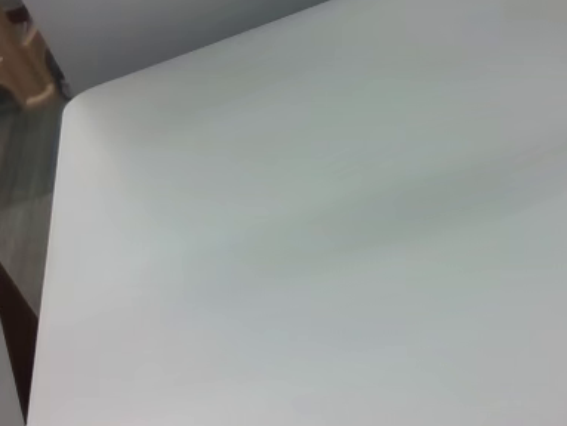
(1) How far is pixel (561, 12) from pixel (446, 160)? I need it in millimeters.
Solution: 173
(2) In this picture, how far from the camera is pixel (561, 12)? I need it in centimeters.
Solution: 63.7
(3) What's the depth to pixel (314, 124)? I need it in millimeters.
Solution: 627
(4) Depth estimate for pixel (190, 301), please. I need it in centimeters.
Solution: 52.3
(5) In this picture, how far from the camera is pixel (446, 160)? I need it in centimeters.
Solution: 54.8
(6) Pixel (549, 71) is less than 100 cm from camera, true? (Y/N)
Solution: Y.
